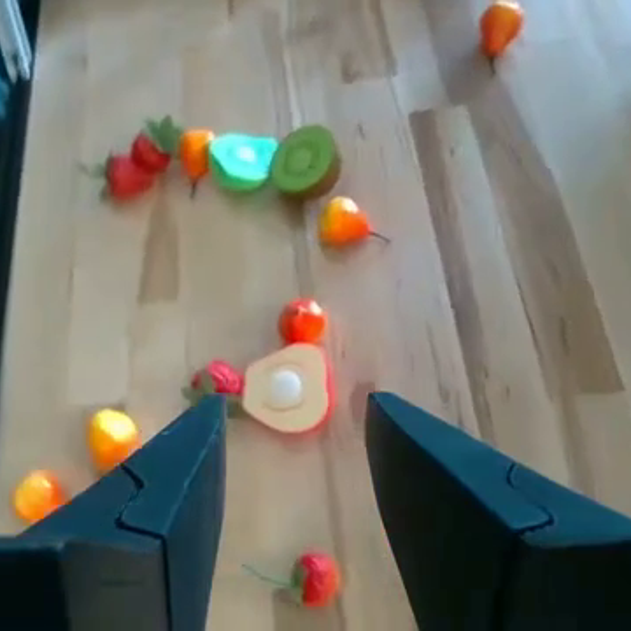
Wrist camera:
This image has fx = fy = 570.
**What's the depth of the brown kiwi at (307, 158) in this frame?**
The depth is 38.9 centimeters.

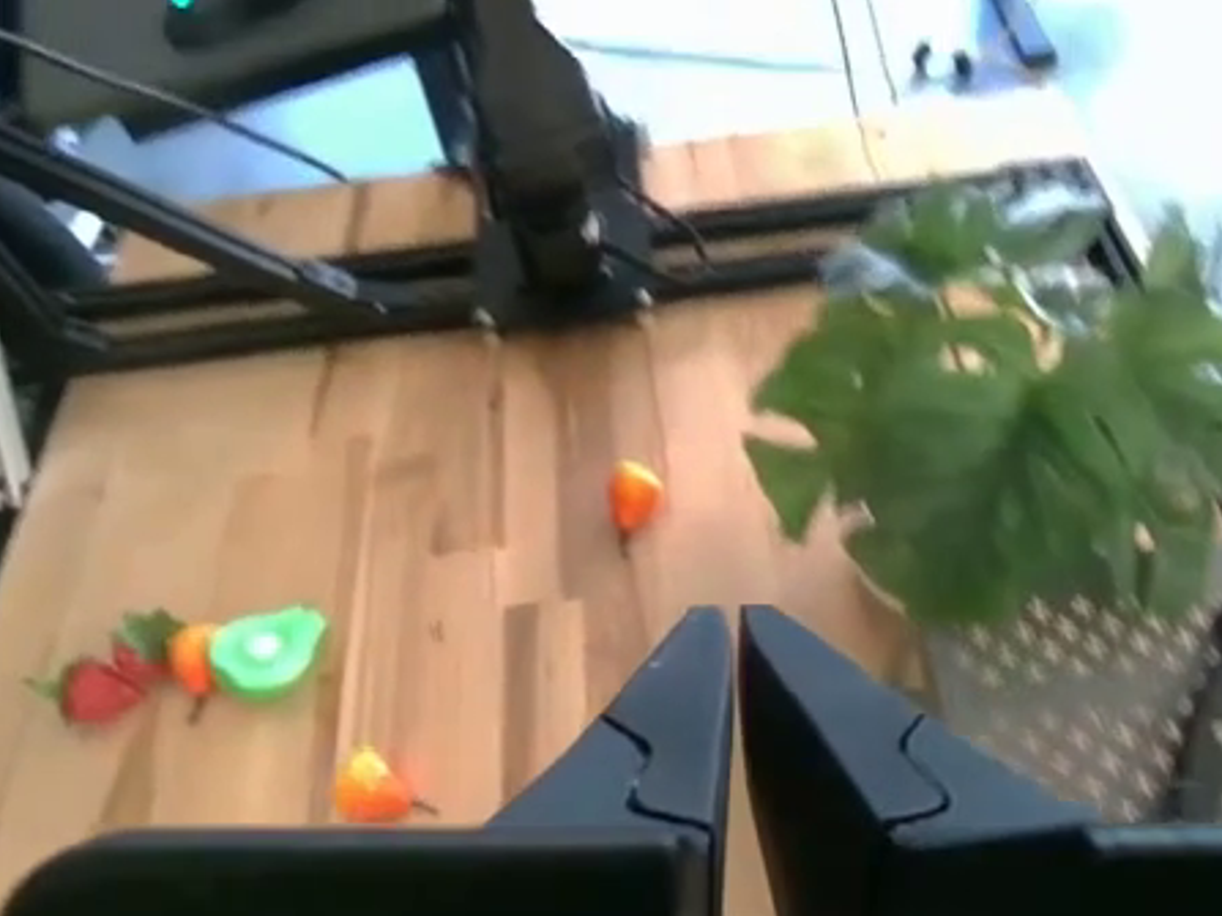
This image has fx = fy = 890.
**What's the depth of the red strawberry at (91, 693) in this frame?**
The depth is 45.9 centimeters.

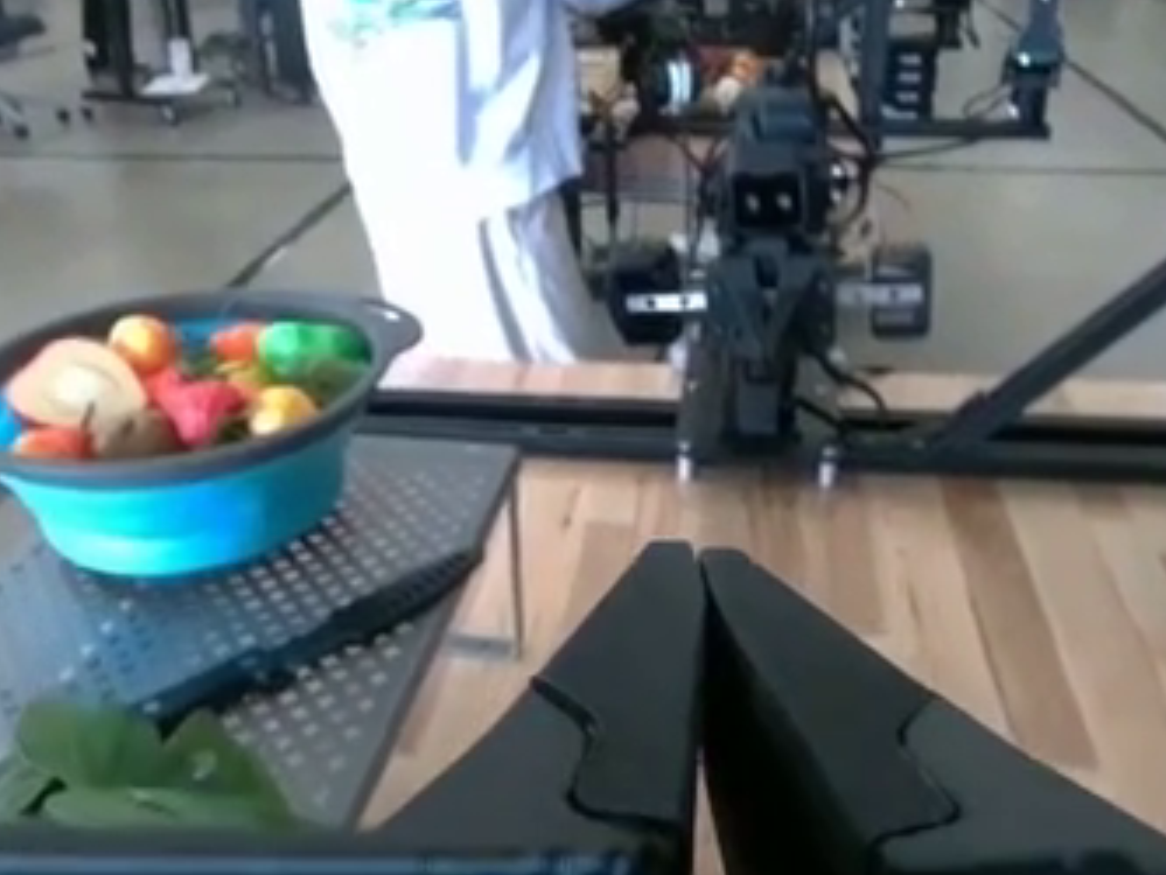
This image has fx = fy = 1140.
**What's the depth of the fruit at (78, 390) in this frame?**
The depth is 51.5 centimeters.

